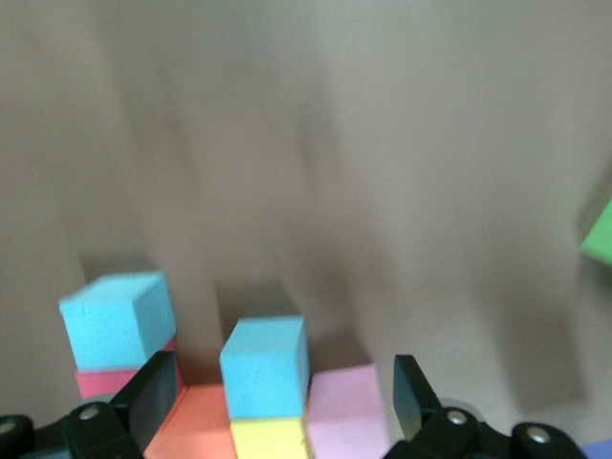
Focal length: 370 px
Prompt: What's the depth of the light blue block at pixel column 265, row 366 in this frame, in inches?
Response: 11.2 inches

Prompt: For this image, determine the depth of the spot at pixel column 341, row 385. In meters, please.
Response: 0.328 meters

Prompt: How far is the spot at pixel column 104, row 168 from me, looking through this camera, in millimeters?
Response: 316 millimeters

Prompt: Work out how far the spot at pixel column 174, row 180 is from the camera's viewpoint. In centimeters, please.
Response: 31.4 centimeters

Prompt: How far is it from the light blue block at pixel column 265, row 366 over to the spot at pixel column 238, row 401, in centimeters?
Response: 4.0 centimeters

